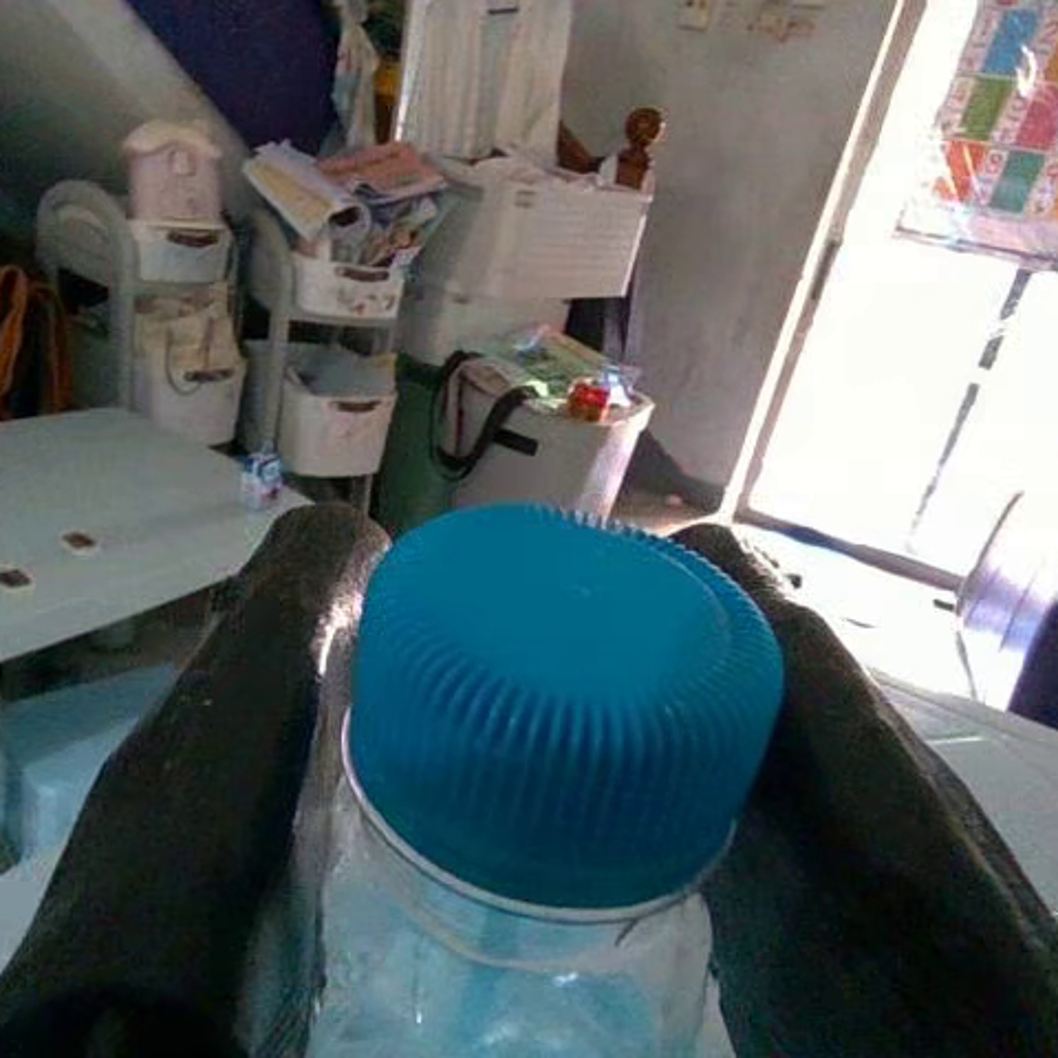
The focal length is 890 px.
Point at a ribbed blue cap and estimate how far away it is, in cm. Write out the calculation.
Location: (569, 682)
Edge pixels: (357, 662), (760, 760)
Size in pixels = sqrt((760 - 357)**2 + (760 - 662)**2) = 415 px
Physical size ~ 2.9 cm
Depth = focal length * physical size / size in pixels = 890 * 2.9 / 415 = 6.2 cm
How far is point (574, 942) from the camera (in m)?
0.064
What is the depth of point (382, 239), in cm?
137.0
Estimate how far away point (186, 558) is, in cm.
99.2
